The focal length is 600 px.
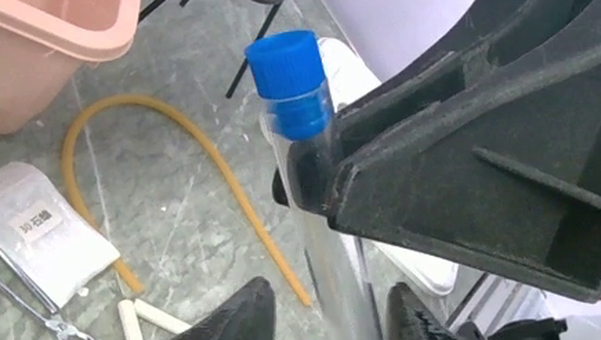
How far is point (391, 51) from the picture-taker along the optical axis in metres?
0.820

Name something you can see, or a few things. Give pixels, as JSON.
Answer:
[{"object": "blue-capped clear tube", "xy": [339, 279]}]

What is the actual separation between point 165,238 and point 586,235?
380 millimetres

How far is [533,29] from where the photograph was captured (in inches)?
5.97

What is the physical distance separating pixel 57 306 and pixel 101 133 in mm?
150

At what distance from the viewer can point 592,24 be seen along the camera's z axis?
132mm

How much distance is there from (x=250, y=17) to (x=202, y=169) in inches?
8.91

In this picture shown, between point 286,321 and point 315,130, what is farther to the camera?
point 286,321

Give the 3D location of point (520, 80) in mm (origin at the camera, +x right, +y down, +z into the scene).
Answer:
(46, -18, 122)

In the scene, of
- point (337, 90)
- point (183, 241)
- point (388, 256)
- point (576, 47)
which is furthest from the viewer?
point (337, 90)

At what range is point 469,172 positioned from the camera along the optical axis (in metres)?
0.123

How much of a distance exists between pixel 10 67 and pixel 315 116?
0.980 ft

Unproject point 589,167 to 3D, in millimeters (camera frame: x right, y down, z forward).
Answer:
(73, -1, 144)

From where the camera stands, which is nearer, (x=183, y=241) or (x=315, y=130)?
(x=315, y=130)

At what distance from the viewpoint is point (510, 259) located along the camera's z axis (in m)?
0.135

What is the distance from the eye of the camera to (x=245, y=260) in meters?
0.512

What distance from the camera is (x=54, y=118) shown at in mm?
468

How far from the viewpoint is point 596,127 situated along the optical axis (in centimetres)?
14.4
